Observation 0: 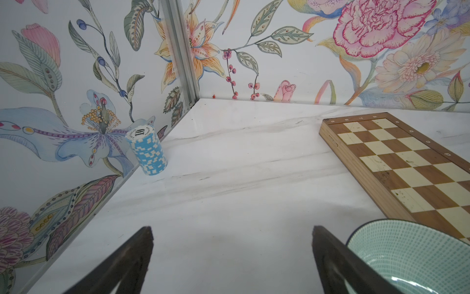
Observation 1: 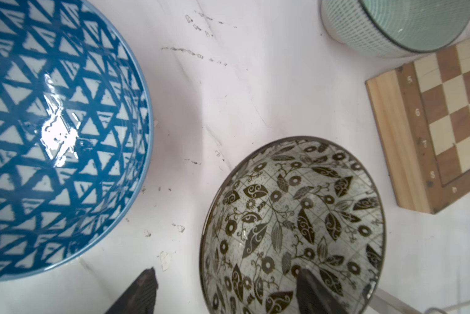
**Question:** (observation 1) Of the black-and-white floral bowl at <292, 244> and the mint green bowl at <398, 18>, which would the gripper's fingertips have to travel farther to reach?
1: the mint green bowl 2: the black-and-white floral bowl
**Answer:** 1

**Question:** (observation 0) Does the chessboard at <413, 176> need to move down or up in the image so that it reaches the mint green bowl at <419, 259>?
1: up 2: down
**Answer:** 2

